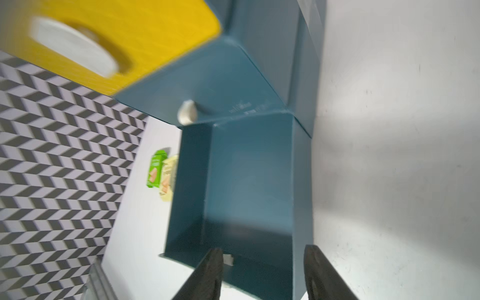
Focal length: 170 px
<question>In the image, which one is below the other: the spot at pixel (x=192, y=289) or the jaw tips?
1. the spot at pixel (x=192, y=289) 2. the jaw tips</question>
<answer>1. the spot at pixel (x=192, y=289)</answer>
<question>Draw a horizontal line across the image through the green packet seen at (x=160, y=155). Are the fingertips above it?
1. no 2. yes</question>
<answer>1. no</answer>
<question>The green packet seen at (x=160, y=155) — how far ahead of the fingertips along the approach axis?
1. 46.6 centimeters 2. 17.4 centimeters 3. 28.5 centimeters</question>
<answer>3. 28.5 centimeters</answer>
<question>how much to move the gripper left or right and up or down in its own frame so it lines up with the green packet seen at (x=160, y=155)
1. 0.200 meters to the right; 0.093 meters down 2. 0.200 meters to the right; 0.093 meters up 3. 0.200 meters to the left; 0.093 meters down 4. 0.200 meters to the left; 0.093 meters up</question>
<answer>3. 0.200 meters to the left; 0.093 meters down</answer>
